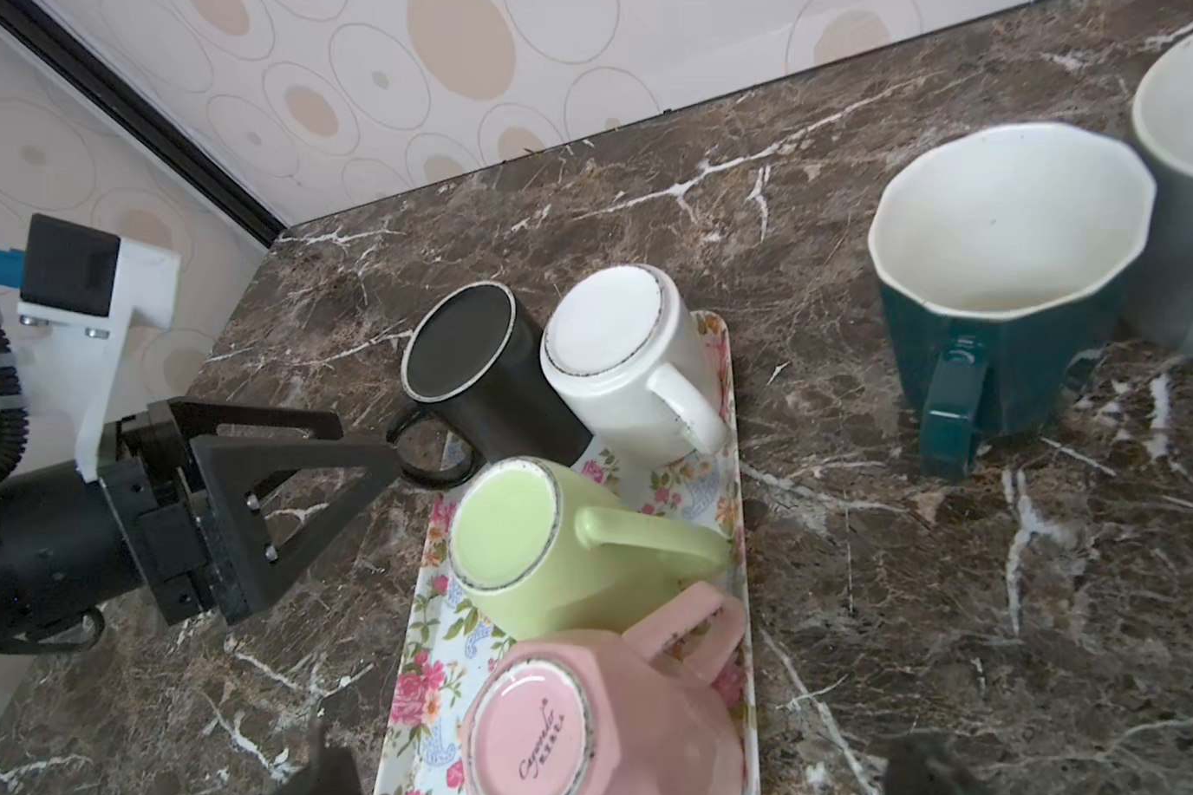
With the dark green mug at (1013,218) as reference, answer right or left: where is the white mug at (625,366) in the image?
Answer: Left
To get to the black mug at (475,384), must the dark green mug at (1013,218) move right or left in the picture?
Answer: Left
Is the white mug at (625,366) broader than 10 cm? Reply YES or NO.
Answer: NO
